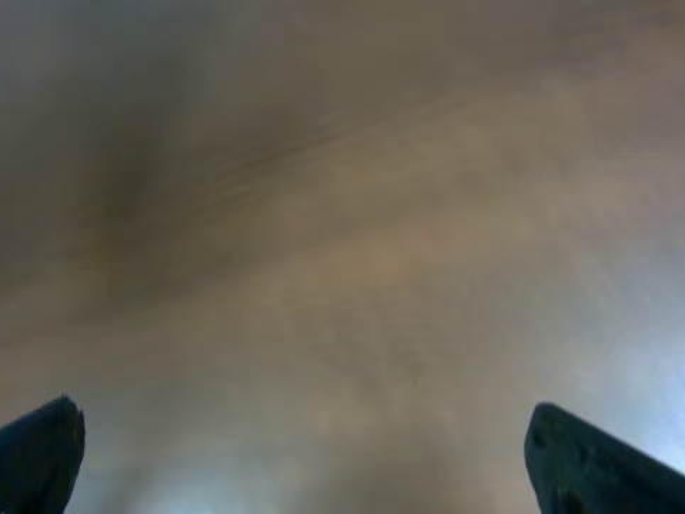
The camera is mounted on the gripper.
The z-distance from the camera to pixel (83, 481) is 360 millimetres.
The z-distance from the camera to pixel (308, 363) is 319 millimetres.
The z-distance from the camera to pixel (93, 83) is 386 millimetres.
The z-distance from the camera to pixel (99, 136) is 380 millimetres.
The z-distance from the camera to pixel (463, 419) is 292 millimetres.
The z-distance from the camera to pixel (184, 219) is 352 millimetres.
